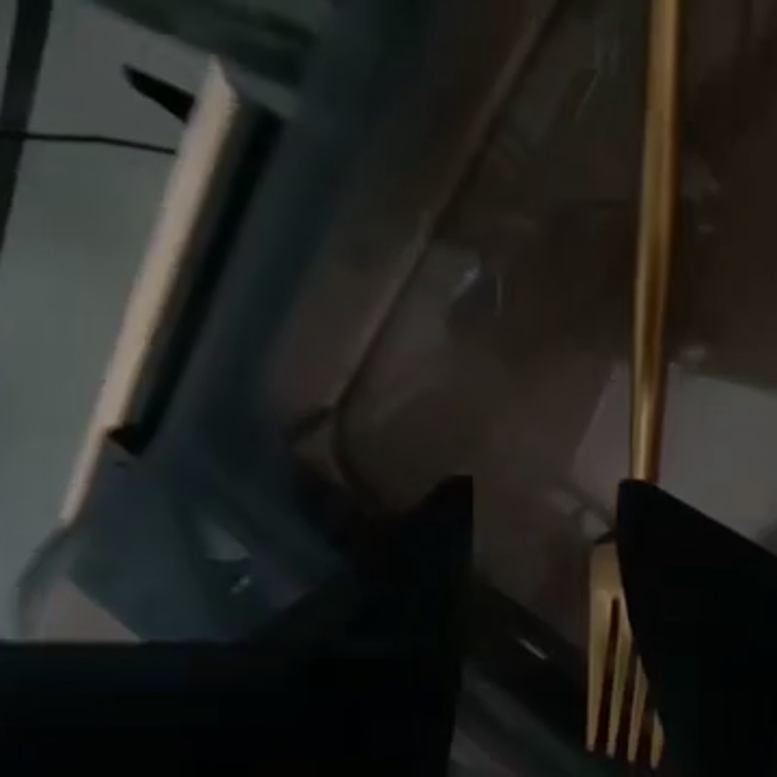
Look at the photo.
- How far must I translate sideways so my jaws align with the gold utensil at (650,333)?
[A] 2.1 centimetres left
[B] 2.1 centimetres right
- B
- How far must I push the gripper forward so the fingertips line up with the gold utensil at (650,333)?
[A] 2.5 centimetres
[B] 6.3 centimetres
[C] 9.9 centimetres
[D] 4.0 centimetres
- D
- My camera shows the gold utensil at (650,333); should I move up or down in this frame to point straight at it?
[A] down
[B] up
- B
